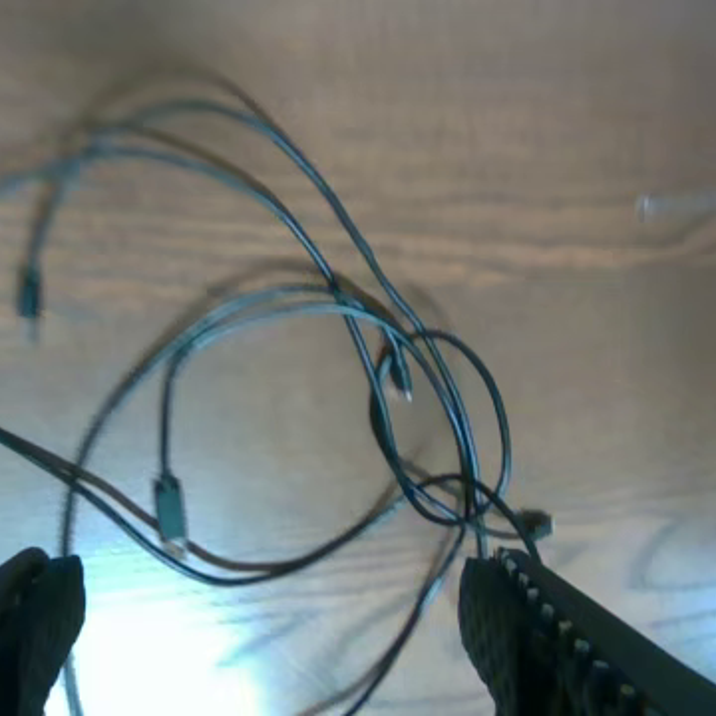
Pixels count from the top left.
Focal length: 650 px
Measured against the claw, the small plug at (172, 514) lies left.
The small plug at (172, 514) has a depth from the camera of 347 millimetres.
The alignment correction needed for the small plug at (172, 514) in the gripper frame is 55 millimetres to the left and 155 millimetres down.
